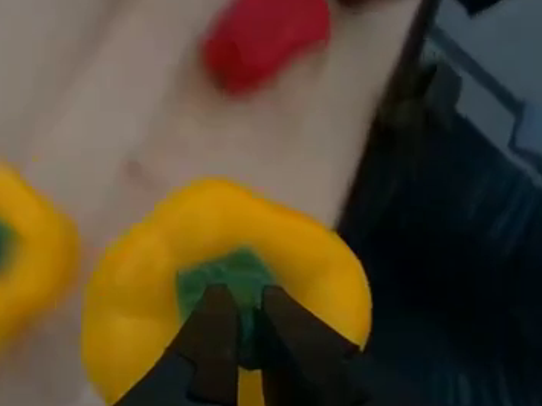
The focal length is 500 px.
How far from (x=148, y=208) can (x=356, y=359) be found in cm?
23.8

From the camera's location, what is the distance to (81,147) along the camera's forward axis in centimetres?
27.6

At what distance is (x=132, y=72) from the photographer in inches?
11.76

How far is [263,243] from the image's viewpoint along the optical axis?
0.415 feet

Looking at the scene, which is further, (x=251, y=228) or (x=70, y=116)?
(x=70, y=116)

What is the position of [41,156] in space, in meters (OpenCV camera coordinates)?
(-0.128, -0.026, 0.264)

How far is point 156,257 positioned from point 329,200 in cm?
25.3

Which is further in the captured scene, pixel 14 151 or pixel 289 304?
pixel 14 151

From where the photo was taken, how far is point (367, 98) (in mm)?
395

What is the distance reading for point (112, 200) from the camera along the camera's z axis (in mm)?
282

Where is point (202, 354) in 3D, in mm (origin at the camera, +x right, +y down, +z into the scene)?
(-10, 22, 69)

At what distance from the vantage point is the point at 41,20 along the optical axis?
0.898ft

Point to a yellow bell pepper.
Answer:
(174, 269)

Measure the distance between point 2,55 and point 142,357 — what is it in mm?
223

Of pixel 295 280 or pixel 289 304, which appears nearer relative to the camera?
pixel 289 304

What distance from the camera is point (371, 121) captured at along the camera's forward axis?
0.394 m

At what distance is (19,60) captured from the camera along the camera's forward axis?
10.41 inches

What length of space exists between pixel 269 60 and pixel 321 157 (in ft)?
0.296
